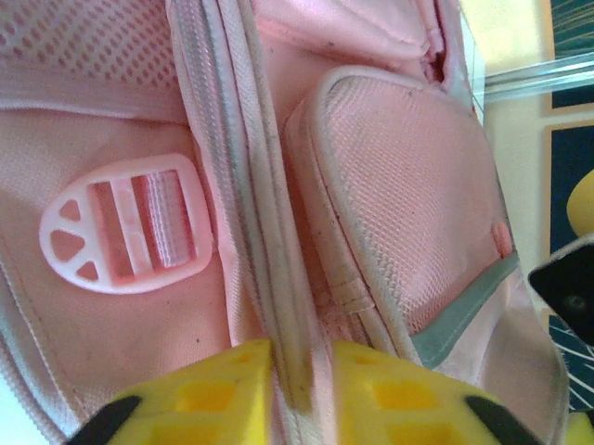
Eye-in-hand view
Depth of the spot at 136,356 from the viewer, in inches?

Approx. 3.7 inches

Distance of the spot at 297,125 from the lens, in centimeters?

Approx. 10.8 centimeters

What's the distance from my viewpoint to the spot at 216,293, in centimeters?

Approx. 11.0 centimeters

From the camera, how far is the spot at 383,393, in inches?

Approx. 2.8 inches

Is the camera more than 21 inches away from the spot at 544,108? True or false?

True

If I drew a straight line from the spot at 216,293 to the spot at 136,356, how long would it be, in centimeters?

Approx. 2.7 centimeters

